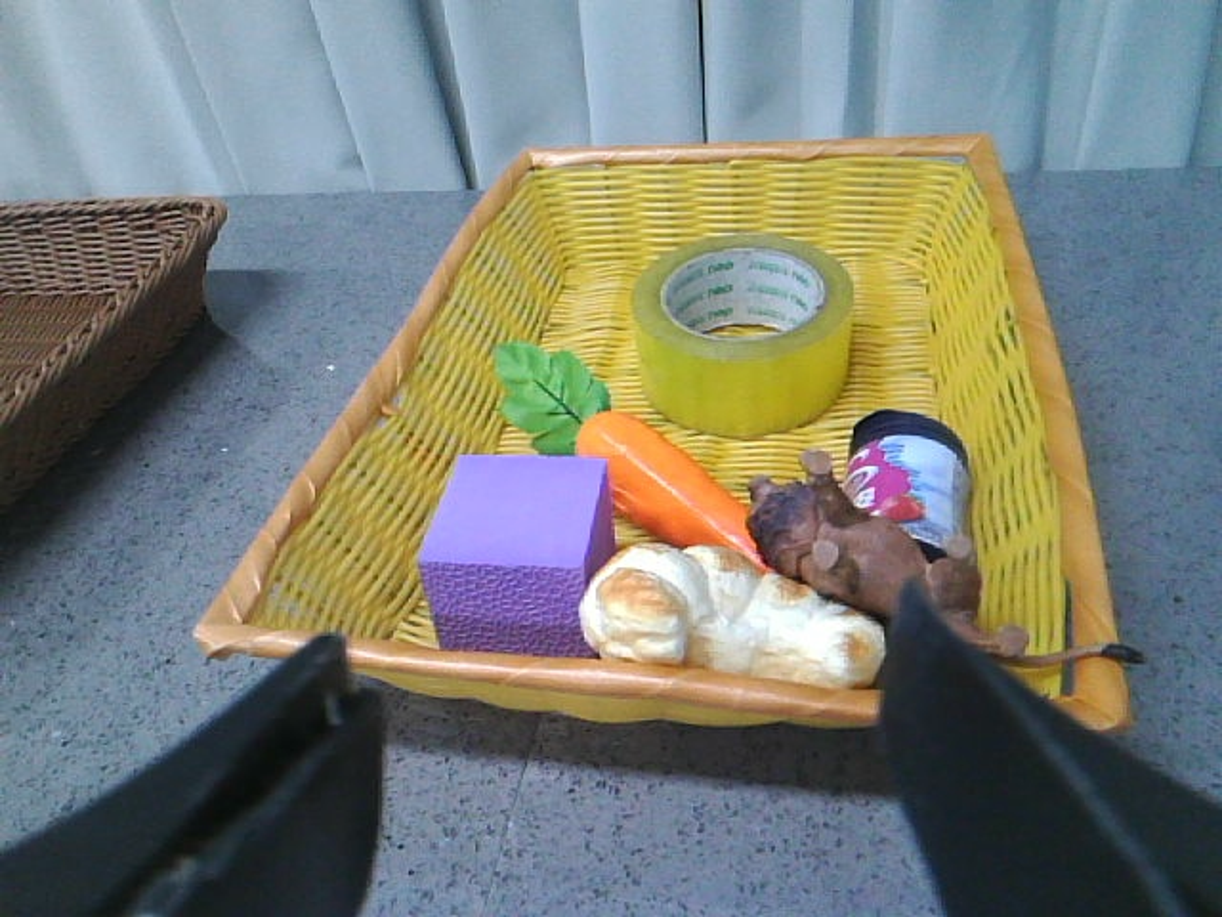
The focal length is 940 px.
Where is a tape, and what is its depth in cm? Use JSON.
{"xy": [722, 381], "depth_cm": 45.0}
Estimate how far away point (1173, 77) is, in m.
0.632
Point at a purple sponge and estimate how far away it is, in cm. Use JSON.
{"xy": [520, 535], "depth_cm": 33.1}
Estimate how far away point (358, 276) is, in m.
0.664
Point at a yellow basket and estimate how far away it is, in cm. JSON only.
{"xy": [951, 333], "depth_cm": 48.1}
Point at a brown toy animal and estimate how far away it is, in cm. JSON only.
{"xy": [854, 554], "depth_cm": 31.0}
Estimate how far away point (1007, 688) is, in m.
0.092
